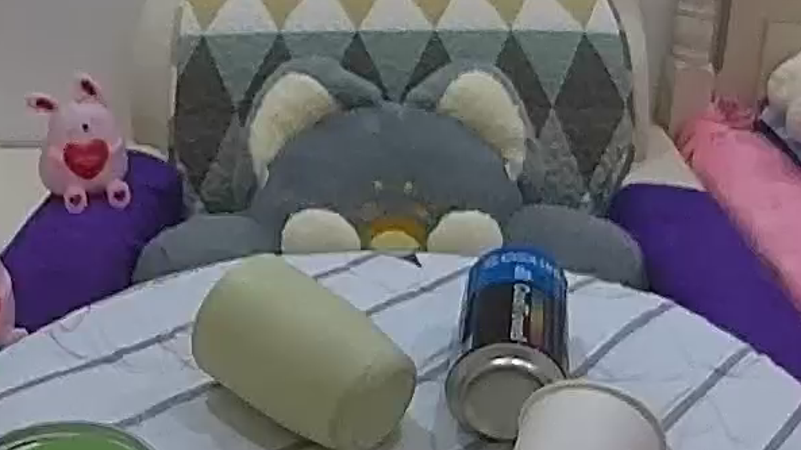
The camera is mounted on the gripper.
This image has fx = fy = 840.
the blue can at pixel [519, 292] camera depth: 44.8 cm
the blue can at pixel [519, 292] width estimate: 5.7 cm
